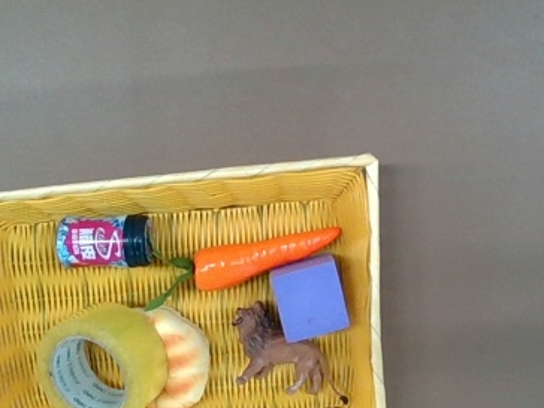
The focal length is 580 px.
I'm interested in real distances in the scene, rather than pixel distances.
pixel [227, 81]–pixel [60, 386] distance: 320mm
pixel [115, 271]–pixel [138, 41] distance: 217mm
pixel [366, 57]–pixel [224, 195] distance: 181mm
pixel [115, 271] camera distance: 568mm
